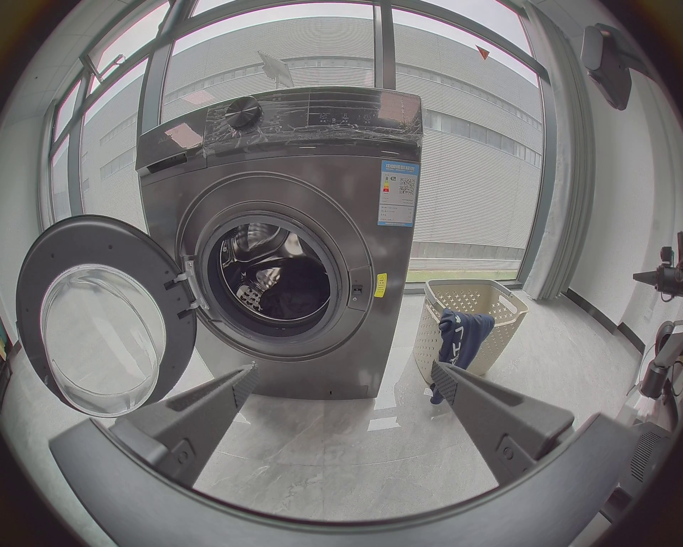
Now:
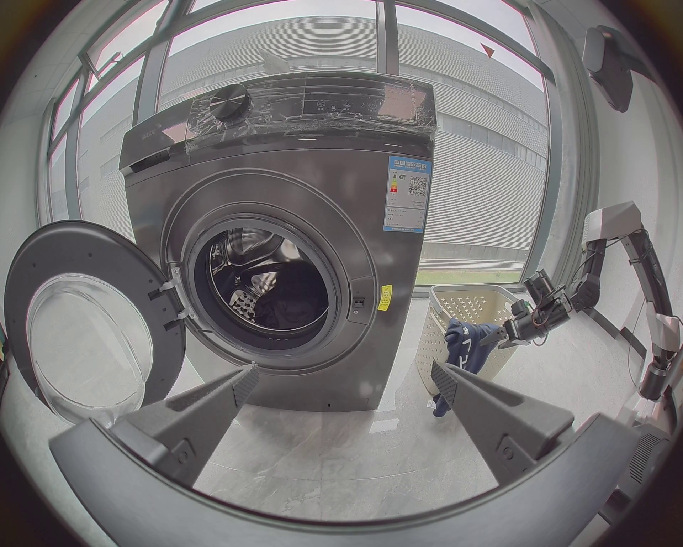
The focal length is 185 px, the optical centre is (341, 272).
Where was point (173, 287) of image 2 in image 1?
[186, 279]
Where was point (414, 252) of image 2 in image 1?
[405, 245]
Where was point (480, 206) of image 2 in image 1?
[475, 204]
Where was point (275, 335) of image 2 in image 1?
[280, 324]
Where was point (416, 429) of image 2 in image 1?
[414, 417]
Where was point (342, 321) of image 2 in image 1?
[342, 308]
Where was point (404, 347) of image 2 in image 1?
[403, 340]
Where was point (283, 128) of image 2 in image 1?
[291, 137]
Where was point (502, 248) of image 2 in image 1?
[498, 245]
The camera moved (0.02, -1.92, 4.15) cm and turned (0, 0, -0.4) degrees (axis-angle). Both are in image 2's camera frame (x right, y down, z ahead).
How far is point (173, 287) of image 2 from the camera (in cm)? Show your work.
Match in image 1: (186, 279)
Lens distortion: too large to triangulate
Depth by eye ≈ 31.0 cm
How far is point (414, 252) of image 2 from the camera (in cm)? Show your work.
Match in image 1: (405, 245)
Lens distortion: small
Without the rotation = (405, 245) rotated by (0, 0, 0.4) degrees = (405, 245)
Shift in x = 405 − 414 = -9 px, too small to triangulate
Depth by eye ≈ 29.0 cm
